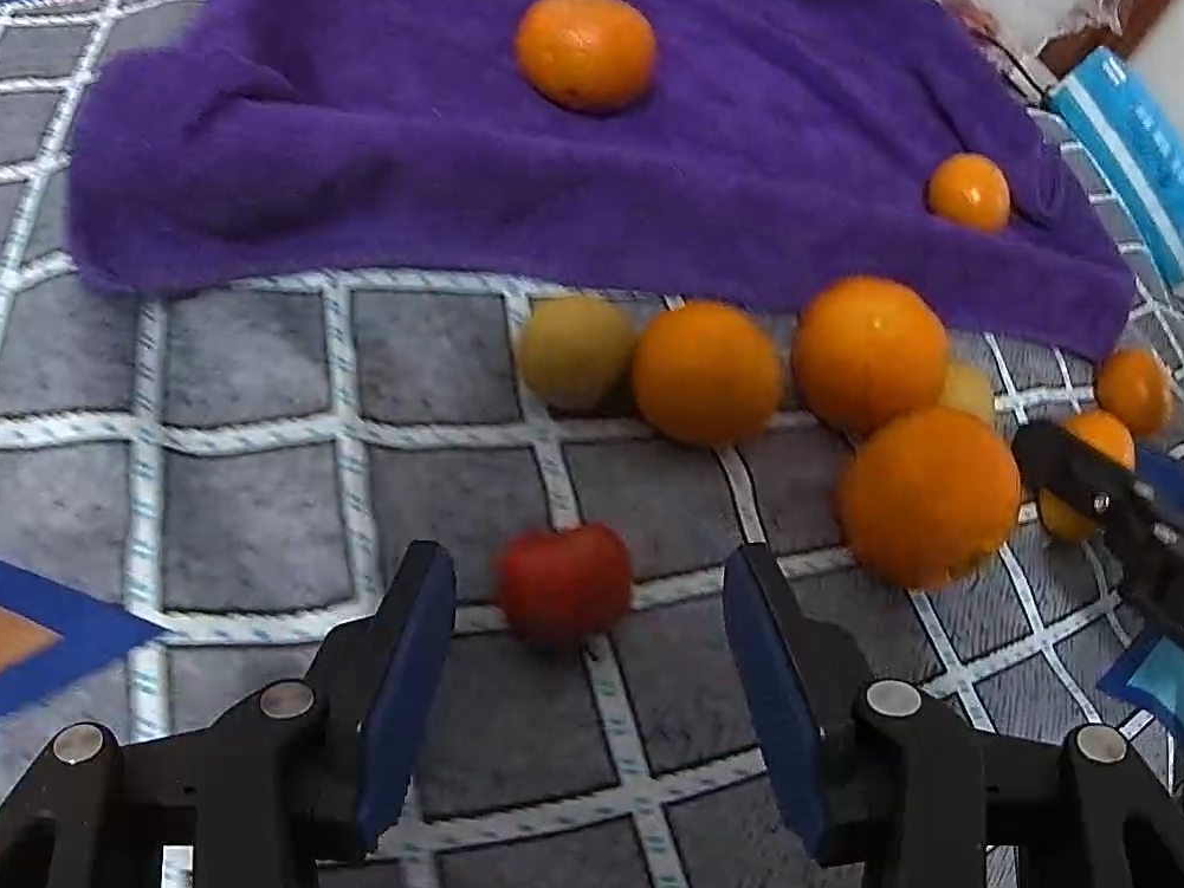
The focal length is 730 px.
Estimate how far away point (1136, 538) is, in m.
0.135
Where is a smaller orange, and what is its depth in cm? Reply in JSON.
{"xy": [966, 192], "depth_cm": 23.3}
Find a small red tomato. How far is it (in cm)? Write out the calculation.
Position in the image: (565, 587)
Edges: (498, 596), (632, 572)
Apparent span = √((632 − 498)² + (596 − 572)²) = 136 px
Physical span ≈ 2.3 cm
Depth = focal length × physical span ÷ apparent span = 730 × 2.3 ÷ 136 = 12.3 cm
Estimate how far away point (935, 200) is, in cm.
24.3
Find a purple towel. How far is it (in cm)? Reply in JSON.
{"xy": [473, 175], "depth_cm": 14.6}
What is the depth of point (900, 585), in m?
0.148
